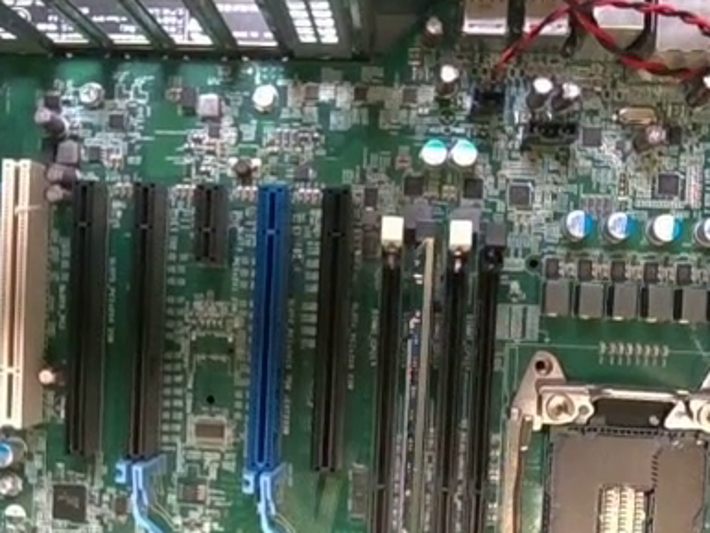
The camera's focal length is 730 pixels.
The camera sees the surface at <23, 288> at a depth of 22.8 cm.
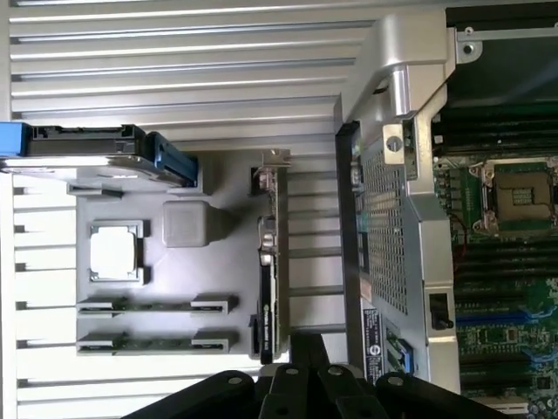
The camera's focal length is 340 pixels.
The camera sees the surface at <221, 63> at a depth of 36.7 cm.
